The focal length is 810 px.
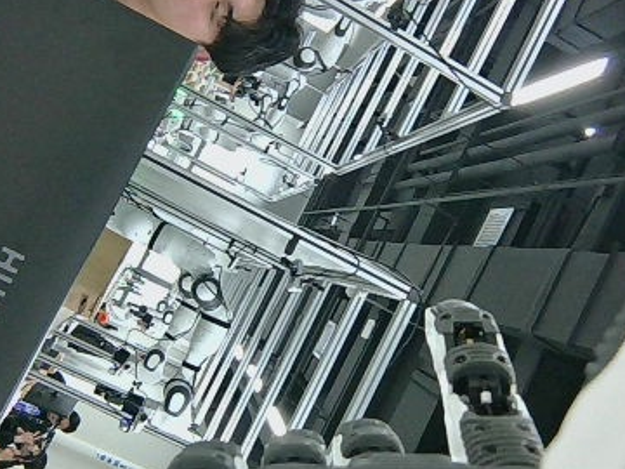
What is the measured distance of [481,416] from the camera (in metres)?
0.170

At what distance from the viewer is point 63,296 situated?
2.081ft

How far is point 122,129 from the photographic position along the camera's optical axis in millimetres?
643

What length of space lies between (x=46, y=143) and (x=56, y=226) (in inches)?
2.59

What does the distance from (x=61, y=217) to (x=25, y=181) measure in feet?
0.130

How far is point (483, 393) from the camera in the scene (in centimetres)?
18.1

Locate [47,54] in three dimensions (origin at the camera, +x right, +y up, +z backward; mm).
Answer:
(-208, 141, -638)

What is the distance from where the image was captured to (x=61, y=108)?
25.08 inches

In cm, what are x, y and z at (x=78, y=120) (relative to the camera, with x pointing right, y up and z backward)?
(-18.4, 9.0, -63.8)

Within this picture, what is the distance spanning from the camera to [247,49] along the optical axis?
4.434 feet

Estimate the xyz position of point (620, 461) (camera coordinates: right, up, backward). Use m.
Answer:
(0.031, -0.023, -0.081)

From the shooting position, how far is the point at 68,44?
0.640 metres

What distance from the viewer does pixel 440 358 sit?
0.657 ft

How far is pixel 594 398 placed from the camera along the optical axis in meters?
0.088
